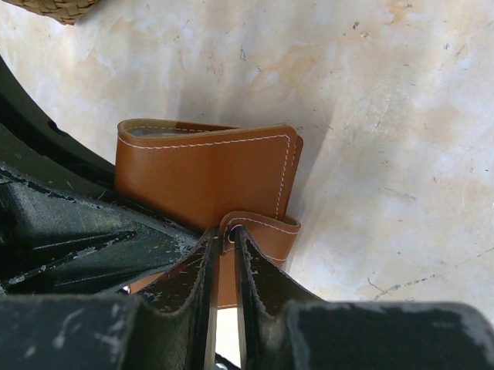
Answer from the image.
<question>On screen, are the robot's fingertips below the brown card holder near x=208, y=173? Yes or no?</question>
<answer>yes</answer>
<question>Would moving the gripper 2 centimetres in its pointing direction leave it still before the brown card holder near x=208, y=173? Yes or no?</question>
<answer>no</answer>
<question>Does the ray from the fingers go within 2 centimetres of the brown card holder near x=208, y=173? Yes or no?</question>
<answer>no</answer>
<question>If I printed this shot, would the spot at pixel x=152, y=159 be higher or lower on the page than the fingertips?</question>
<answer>higher</answer>
